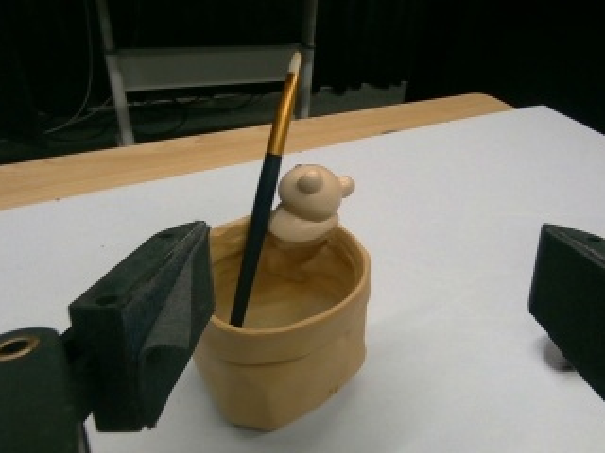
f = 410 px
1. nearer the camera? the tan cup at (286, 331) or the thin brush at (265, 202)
the tan cup
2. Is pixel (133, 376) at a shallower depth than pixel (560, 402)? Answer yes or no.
yes
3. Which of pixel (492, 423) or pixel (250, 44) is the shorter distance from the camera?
pixel (492, 423)
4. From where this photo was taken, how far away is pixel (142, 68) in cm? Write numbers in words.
one hundred fifty centimetres
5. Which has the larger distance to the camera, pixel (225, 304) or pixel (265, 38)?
pixel (265, 38)
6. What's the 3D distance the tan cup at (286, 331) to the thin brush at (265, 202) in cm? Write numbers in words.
six centimetres
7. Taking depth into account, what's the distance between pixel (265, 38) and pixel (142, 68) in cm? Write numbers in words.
forty-eight centimetres
